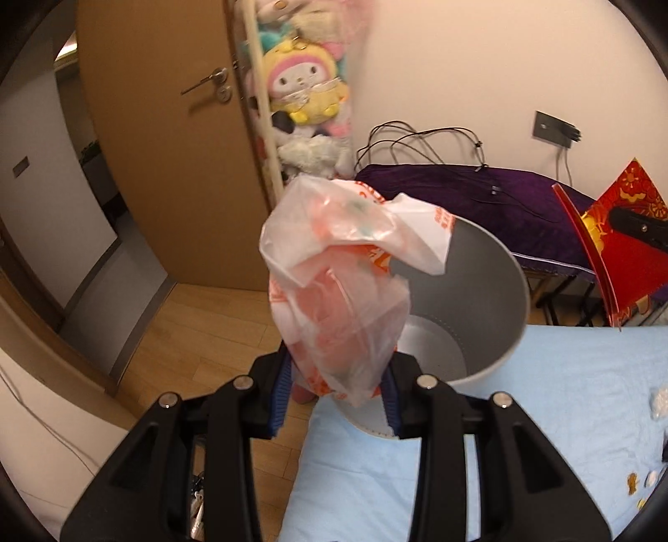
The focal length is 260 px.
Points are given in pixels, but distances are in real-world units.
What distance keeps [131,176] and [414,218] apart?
1.302 m

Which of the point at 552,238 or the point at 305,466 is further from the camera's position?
the point at 552,238

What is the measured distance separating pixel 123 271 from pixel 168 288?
72.4 centimetres

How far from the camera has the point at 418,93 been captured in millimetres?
576

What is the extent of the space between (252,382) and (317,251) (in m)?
0.048

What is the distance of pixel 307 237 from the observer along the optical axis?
0.084 metres

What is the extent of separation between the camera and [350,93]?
0.620m

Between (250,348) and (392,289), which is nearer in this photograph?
(392,289)

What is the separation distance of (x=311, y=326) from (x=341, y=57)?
0.601 metres

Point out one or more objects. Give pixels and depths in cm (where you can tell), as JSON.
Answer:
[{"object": "brown wooden door", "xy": [167, 146], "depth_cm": 71.3}, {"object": "light blue bed sheet", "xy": [564, 375]}, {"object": "round grey metal waste bin", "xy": [493, 284], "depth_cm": 26.7}]

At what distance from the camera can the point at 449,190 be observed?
60.7 centimetres

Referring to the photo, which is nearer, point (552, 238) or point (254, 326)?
point (552, 238)

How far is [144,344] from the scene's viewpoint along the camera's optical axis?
1.060 m

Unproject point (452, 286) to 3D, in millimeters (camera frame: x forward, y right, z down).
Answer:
(356, 174, 23)

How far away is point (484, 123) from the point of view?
1.896 ft

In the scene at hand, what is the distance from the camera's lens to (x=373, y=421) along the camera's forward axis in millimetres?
306

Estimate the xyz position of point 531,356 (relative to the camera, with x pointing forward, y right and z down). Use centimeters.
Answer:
(40.6, 41.7, 18.4)

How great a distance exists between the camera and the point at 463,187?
604 millimetres
